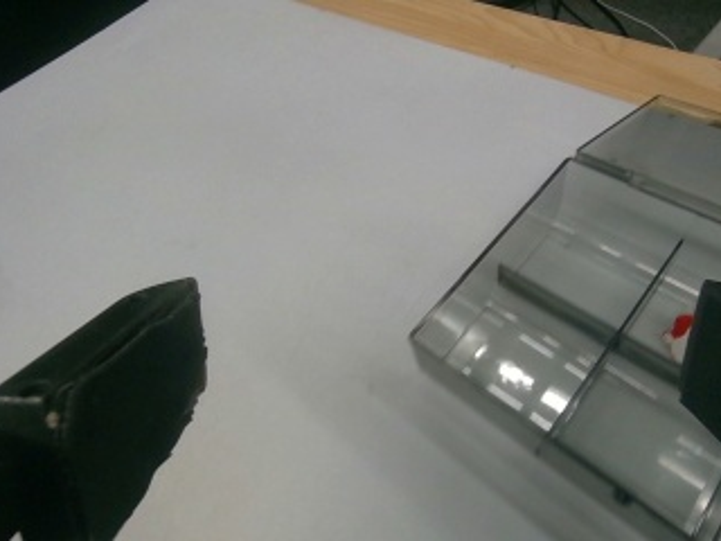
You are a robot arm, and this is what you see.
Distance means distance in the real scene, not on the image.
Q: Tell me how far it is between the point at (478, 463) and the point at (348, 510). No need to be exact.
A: ~6 centimetres
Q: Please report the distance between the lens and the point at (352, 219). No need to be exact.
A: ~30 centimetres
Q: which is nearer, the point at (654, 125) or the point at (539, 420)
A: The point at (539, 420)
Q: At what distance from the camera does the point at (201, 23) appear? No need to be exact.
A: ~48 centimetres
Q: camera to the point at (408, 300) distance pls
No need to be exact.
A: ~26 centimetres
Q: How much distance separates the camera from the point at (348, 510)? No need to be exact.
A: ~21 centimetres
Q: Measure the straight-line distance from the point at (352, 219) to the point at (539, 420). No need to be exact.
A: ~16 centimetres
